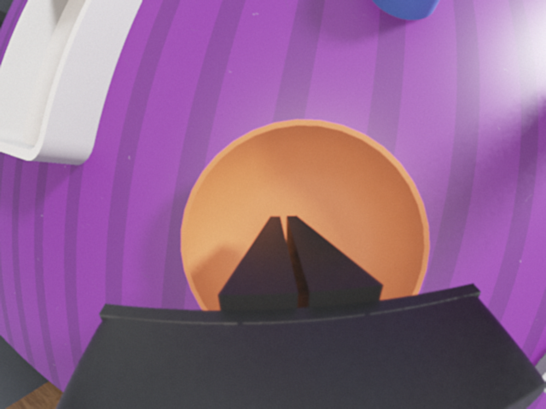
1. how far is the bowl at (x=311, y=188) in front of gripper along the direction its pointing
2.2 cm
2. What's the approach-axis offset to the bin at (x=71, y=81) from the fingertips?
4.9 cm
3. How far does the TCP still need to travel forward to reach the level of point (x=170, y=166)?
5.0 cm
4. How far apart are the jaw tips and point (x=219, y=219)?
4.0 cm
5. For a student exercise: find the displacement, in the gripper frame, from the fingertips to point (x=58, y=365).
left: 25.7 cm / down: 19.3 cm / forward: 1.5 cm
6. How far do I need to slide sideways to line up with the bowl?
right: 1.8 cm
